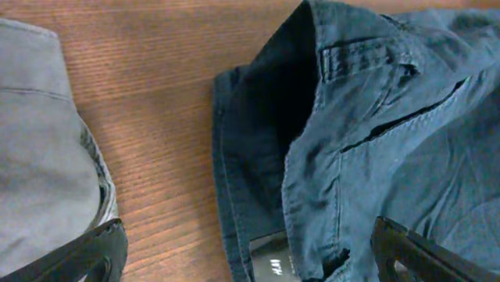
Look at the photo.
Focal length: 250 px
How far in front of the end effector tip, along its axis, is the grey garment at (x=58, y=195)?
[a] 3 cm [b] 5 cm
a
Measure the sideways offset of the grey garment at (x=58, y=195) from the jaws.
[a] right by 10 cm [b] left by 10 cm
b
